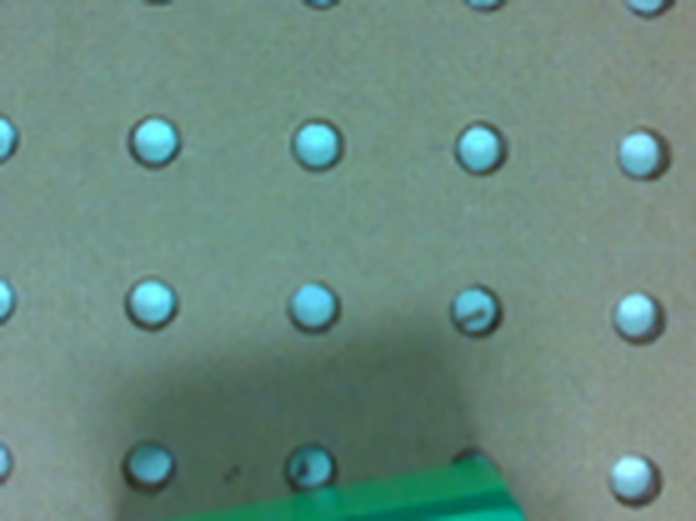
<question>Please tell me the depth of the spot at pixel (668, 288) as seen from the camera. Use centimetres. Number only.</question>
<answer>24</answer>
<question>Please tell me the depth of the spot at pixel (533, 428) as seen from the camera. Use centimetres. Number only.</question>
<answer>24</answer>
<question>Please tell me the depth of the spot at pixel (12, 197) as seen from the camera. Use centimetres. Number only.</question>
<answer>23</answer>
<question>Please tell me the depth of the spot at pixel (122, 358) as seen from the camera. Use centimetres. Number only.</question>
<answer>24</answer>
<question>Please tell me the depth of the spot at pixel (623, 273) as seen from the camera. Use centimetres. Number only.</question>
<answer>24</answer>
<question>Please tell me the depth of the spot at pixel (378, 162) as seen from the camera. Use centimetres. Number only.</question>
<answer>24</answer>
